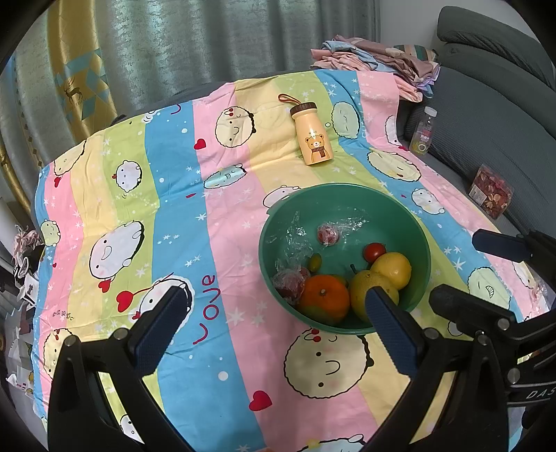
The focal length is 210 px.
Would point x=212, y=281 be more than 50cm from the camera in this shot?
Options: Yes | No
No
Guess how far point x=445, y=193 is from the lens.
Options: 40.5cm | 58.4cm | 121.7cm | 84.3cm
40.5cm
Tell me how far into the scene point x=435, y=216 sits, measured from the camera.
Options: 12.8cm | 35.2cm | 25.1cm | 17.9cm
35.2cm
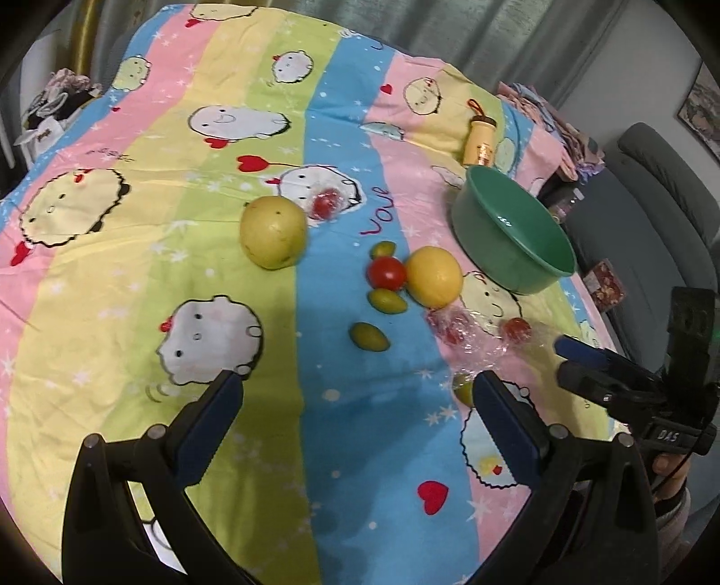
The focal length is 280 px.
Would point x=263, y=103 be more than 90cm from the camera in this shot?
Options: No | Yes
No
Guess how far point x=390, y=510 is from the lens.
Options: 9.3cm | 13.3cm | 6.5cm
13.3cm
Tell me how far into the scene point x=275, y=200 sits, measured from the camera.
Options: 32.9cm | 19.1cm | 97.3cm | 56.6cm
19.1cm
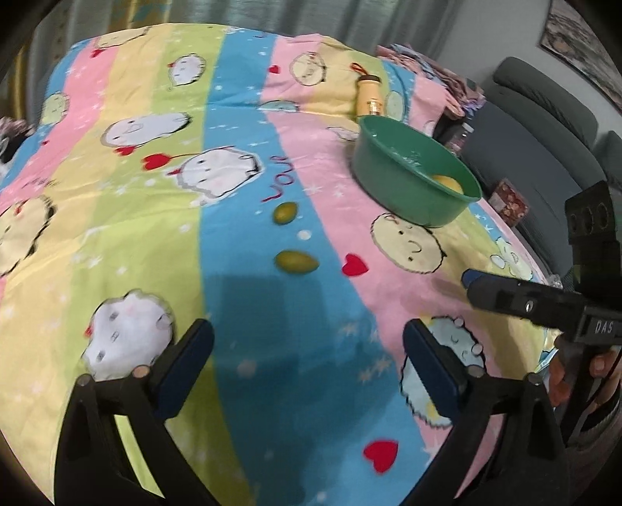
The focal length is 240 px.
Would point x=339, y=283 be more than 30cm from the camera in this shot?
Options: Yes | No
No
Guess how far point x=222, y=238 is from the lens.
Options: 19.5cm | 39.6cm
19.5cm
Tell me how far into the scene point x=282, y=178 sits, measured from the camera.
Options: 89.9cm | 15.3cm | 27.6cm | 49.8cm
27.6cm
